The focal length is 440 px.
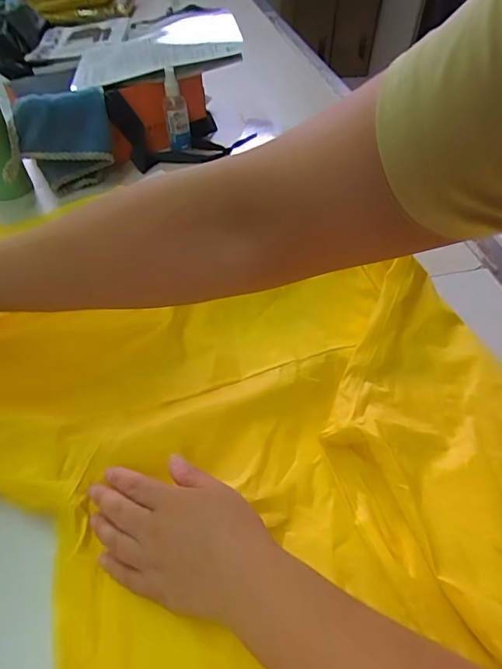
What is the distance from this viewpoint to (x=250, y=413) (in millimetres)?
414

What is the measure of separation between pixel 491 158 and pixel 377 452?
0.255 metres

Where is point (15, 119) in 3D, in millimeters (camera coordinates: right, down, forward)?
(-333, -304, 618)

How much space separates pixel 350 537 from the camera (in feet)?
1.166

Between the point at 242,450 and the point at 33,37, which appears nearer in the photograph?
the point at 242,450

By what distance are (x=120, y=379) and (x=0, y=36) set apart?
3.057 feet

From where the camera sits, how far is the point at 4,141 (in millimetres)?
628

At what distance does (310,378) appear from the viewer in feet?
1.476

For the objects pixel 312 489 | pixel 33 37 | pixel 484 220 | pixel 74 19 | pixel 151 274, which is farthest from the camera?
pixel 74 19

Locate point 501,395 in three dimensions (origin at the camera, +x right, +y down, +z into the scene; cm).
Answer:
(24.9, 6.1, 43.5)

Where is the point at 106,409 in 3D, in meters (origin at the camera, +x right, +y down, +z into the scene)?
(-0.133, 0.069, 0.402)

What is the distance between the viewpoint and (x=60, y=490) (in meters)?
0.355

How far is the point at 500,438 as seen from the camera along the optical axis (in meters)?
0.407

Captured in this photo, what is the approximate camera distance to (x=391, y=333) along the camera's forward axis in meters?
0.469

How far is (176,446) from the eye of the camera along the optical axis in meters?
0.387

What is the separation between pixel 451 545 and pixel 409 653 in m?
0.128

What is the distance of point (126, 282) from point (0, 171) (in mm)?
506

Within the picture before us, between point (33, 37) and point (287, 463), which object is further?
point (33, 37)

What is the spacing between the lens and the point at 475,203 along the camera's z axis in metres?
0.211

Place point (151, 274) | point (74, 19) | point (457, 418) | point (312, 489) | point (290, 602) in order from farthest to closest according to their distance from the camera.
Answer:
point (74, 19)
point (457, 418)
point (312, 489)
point (151, 274)
point (290, 602)

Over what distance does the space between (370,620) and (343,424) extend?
17.4 centimetres

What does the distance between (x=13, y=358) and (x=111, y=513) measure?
0.522 feet
